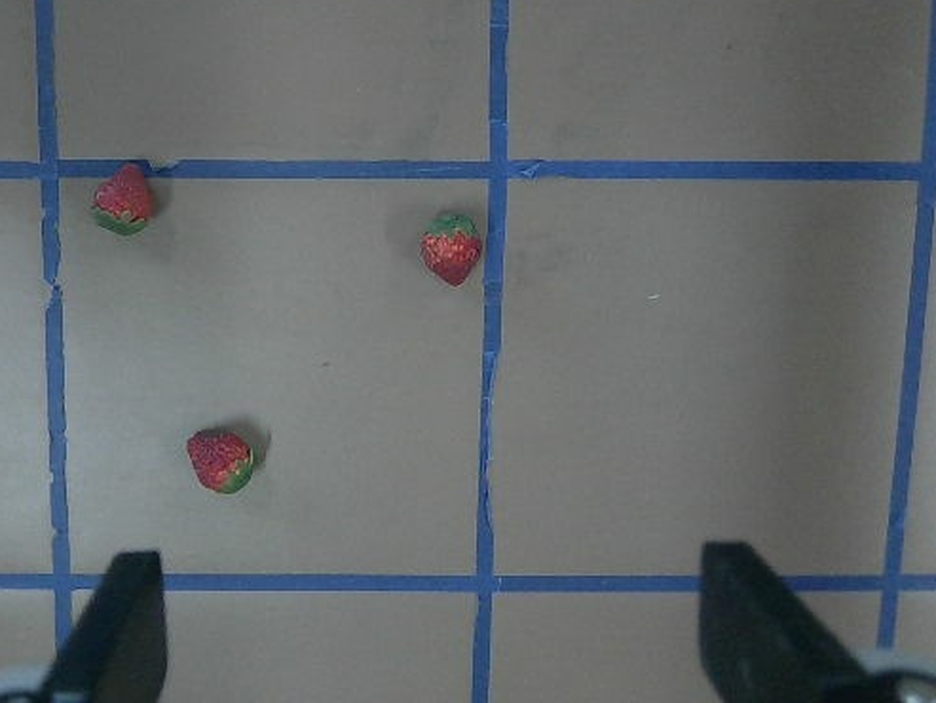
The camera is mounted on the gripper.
How far into the scene is the strawberry at <452, 246>, counting from the camera? Answer in a sentence.

The depth is 45.1 cm.

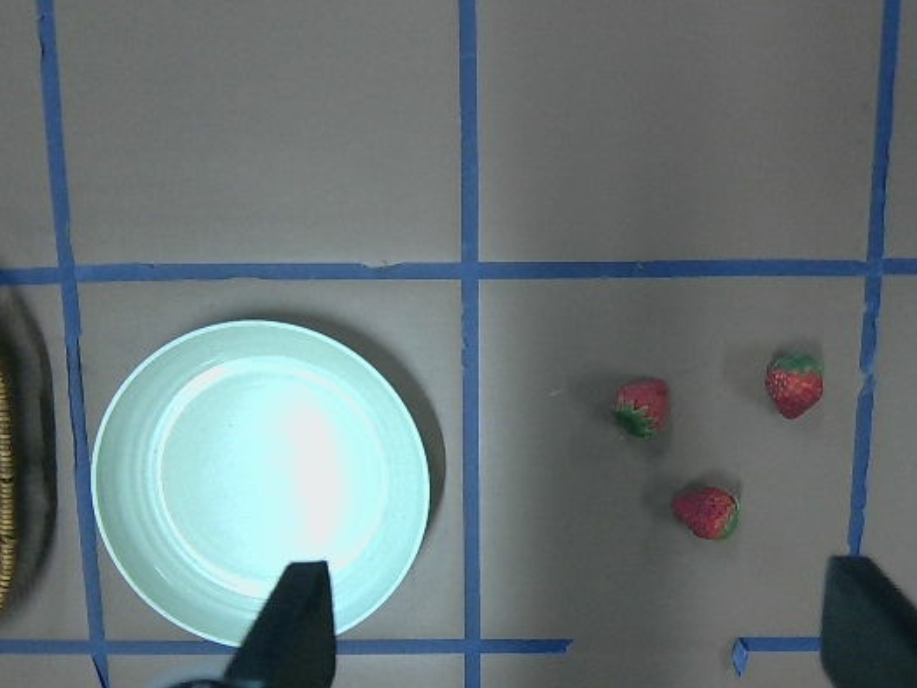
How far into the scene is the plate at <255, 447>, counting from the camera? Answer in a sentence.

The depth is 49.1 cm.

